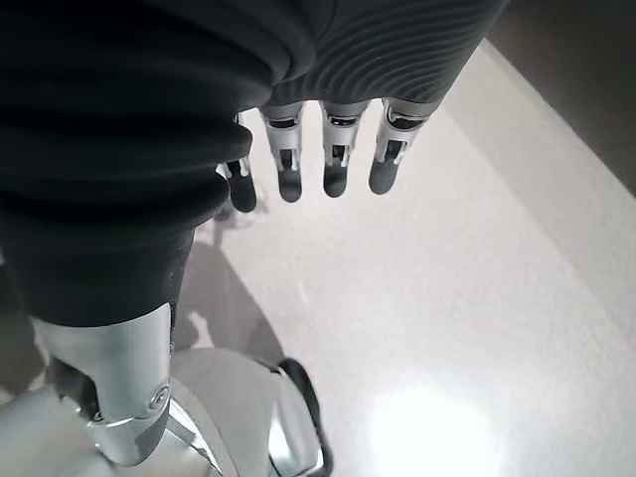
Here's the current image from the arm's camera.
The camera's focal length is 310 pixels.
Operator: Where along the depth axis is the spot at pixel (149, 216), counting from the camera?
A. 0.058 m
B. 0.035 m
C. 0.096 m
Robot: A
Operator: Which has the larger depth value, the spot at pixel (305, 172) or the spot at pixel (321, 423)?
A. the spot at pixel (305, 172)
B. the spot at pixel (321, 423)
Robot: A
Operator: What distance separates the spot at pixel (425, 134) from the camera?
A. 0.290 m
B. 0.610 m
C. 0.420 m
Robot: B
